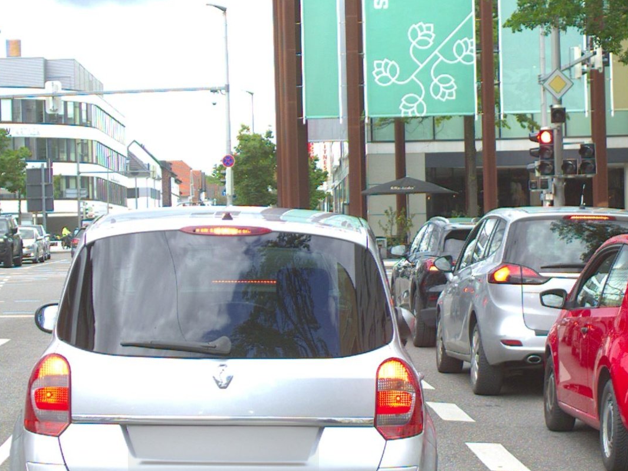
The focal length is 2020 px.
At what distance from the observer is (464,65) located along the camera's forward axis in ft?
216

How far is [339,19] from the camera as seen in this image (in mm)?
65694

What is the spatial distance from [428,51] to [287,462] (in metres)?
58.7

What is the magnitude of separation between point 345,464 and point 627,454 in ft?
16.7

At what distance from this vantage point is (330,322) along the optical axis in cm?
761

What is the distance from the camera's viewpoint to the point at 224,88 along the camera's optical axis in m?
66.1

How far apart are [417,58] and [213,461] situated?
5881 cm

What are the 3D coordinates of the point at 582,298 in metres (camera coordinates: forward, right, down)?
(14.08, 1.87, 0.44)

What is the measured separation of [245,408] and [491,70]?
5884 cm

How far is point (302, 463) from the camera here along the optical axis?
7.55m

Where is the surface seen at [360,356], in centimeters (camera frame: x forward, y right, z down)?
(752, 17, 45)

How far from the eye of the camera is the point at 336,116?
65.6 meters

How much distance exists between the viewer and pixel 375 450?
7531 mm

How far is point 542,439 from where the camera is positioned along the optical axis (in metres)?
14.3

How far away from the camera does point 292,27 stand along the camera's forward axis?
79.5m

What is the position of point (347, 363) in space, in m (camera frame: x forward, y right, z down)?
(7.51, 0.12, 0.47)

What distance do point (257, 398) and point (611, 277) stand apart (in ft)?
22.6
